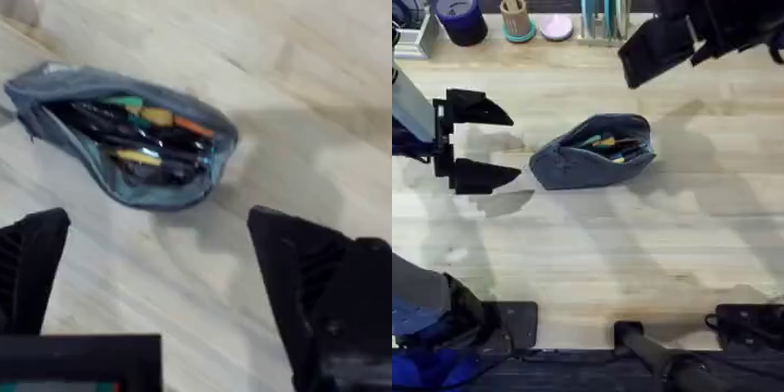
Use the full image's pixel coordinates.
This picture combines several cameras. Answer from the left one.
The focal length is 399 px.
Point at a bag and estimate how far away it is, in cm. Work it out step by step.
Position in the image: (118, 136)
Opposite edges: (12, 102), (222, 172)
Size in pixels = sqrt((222 - 12)^2 + (172 - 102)^2) = 221 px
Physical size ≈ 21.3 cm
Depth = focal length * physical size / size in pixels = 399 * 21.3 / 221 = 38.5 cm
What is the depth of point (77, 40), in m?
0.433
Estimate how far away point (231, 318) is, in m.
0.452
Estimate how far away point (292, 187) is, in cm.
41.8
